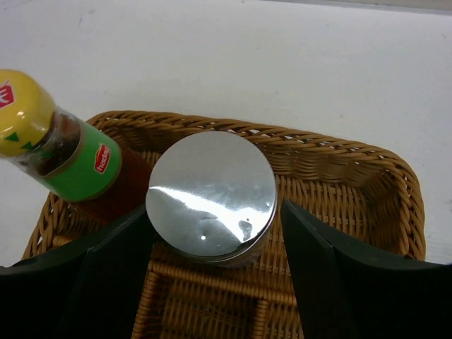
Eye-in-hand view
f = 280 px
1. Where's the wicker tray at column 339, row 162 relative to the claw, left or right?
The lateral correction needed for the wicker tray at column 339, row 162 is to the right.
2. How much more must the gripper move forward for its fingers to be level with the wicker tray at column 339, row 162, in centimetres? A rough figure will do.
Measured along the approach axis, the fingertips are short of the wicker tray at column 339, row 162 by 7cm.
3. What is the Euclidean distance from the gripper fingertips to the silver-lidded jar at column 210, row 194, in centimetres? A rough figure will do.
The silver-lidded jar at column 210, row 194 is located 3cm from the end effector's fingertips.
